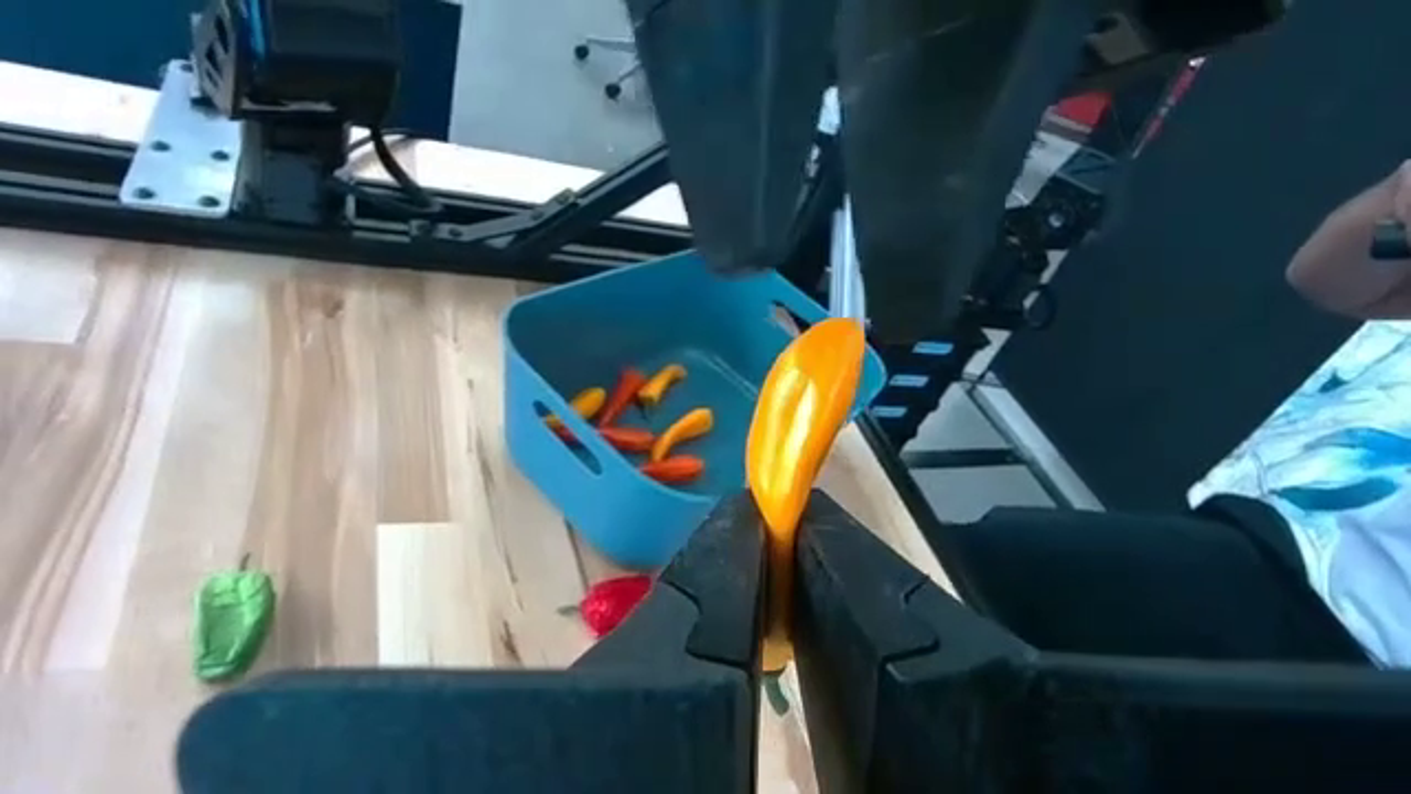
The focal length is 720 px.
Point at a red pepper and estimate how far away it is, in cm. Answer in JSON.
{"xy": [614, 596], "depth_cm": 31.9}
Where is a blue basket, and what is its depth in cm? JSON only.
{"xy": [649, 316], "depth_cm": 44.8}
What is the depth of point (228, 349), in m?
0.369
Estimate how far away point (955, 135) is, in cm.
10.3
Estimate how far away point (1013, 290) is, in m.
0.684
